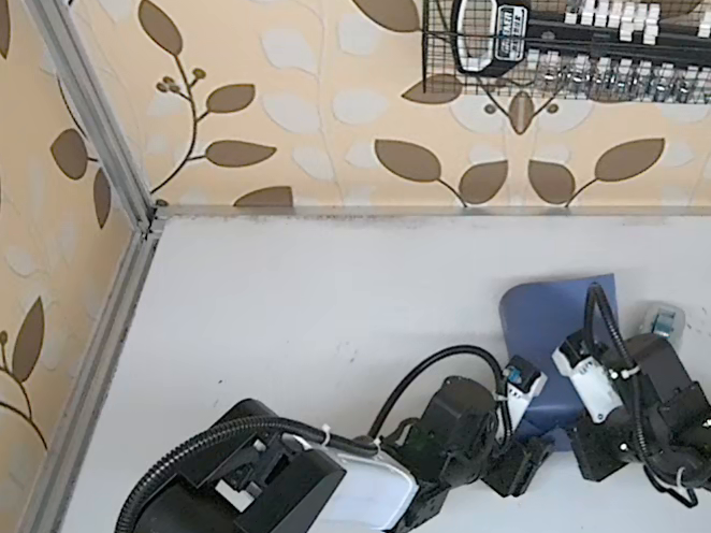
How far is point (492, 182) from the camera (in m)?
1.22
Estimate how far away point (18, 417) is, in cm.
96.4
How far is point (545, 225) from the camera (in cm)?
121.9
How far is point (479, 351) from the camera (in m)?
0.87
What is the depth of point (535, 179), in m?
1.22
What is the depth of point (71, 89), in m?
1.06
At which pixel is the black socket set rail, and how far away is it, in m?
(496, 27), 0.851 m
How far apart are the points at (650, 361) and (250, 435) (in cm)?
35.0
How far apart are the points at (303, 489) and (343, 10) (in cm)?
69.0
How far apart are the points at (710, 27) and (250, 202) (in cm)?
74.6
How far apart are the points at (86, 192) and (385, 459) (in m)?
0.71
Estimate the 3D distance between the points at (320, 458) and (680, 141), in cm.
82.4
